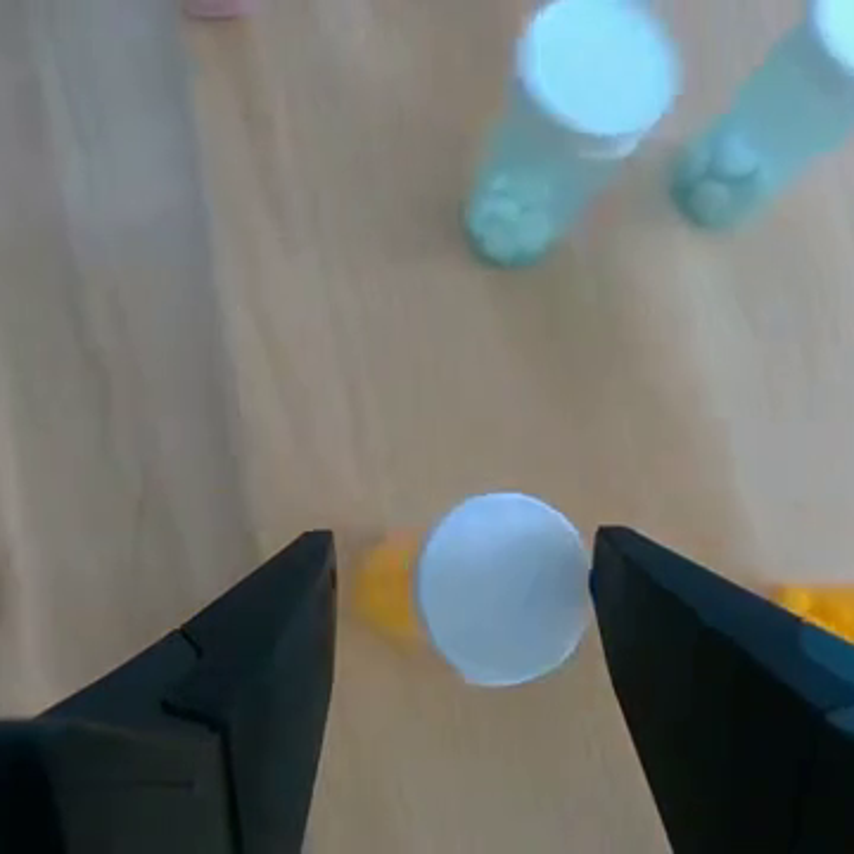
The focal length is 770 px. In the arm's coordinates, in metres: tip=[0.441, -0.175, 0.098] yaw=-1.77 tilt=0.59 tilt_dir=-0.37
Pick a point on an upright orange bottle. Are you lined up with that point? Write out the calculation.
Upright orange bottle: at (496, 589)
Going straight down, the gripper lands at: (480, 558)
Gap right in the image ≈ 0.001 m
Gap up in the image ≈ -0.005 m
Image right, in the arm's axes = (cos(yaw), sin(yaw)) = (cos(-1.77), sin(-1.77)) = (-0.198, -0.980)
Image up, in the arm's axes = (-sin(yaw), cos(yaw)) = (0.980, -0.198)
Move = gap right · image right + gap up · image up = 0.001 · (-0.198, -0.980) + (-0.005) · (0.980, -0.198) = (-0.005, 0.000) m
Goal = tip + move = (0.441, -0.175) + (-0.005, 0.000) = (0.436, -0.175) m
Length of the move = √((-0.005)² + 0.000²) = 0.005 m
Lined up (within 0.02 m)? 0.005 < 0.02, so yes
